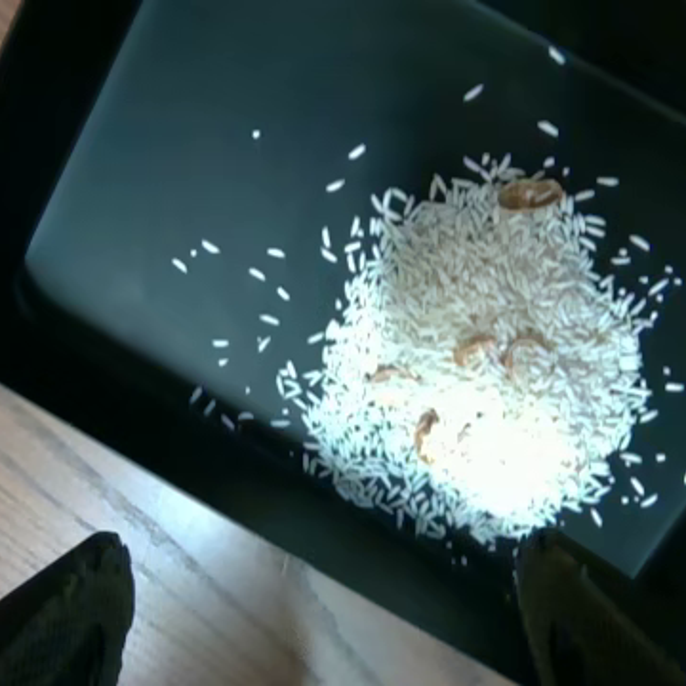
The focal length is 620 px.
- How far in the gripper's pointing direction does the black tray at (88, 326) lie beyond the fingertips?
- About 13.4 centimeters.
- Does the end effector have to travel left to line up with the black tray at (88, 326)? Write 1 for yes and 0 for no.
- 1
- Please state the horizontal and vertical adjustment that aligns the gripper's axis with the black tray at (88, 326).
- 8.4 centimeters to the left, 2.1 centimeters down.
